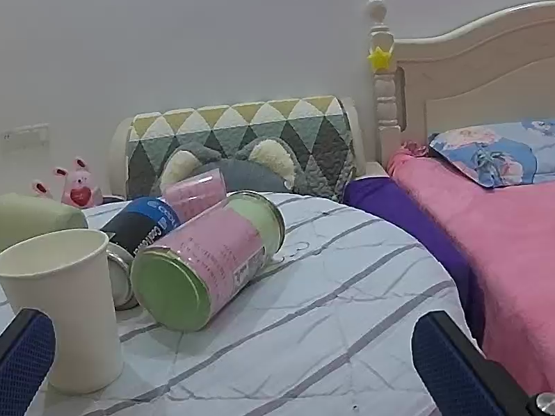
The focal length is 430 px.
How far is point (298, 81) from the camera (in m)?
1.322
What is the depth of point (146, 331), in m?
0.293
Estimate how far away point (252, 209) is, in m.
0.356
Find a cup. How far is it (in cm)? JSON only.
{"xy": [55, 273], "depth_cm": 20.3}
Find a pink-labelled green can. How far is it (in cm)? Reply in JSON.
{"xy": [186, 276], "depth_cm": 27.2}
